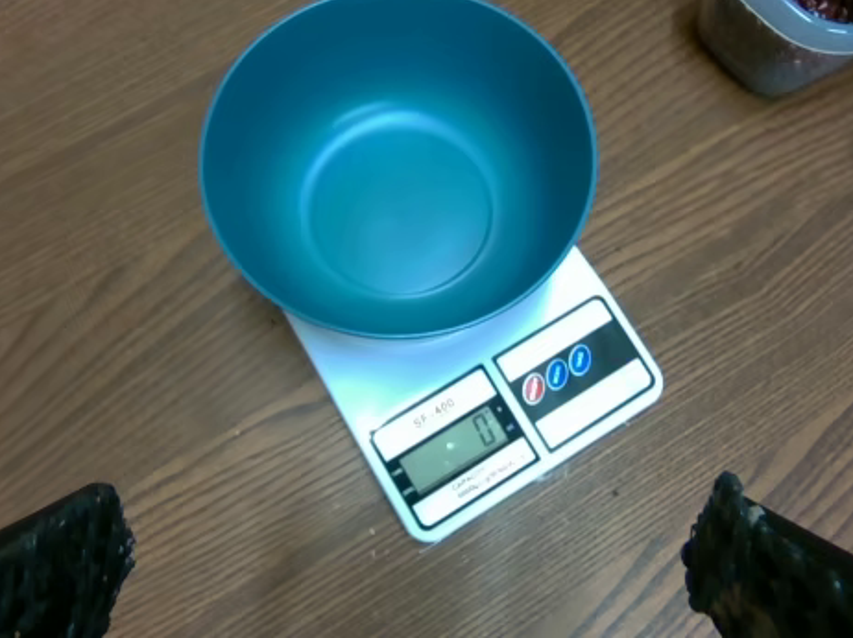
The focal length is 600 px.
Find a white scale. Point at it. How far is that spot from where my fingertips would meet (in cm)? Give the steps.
Where the fingertips would meet: pixel (415, 519), depth ≈ 9.5 cm
White scale: pixel (475, 404), depth ≈ 30.3 cm
Ahead = object depth − fingertip depth = 30.3 − 9.5 = 20.8 cm
Right of the fingertips ≈ 2.8 cm
Down from the fingertips ≈ 1.6 cm
Total distance = √(ahead² + right² + down²) = √(20.8² + 2.8² + 1.6²) = 21.0 cm
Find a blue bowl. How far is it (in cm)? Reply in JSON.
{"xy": [401, 161], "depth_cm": 32.2}
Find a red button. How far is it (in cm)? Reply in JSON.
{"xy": [536, 386], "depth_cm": 30.7}
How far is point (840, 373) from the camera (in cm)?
32.6
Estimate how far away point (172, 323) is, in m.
0.34
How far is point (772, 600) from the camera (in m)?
0.08
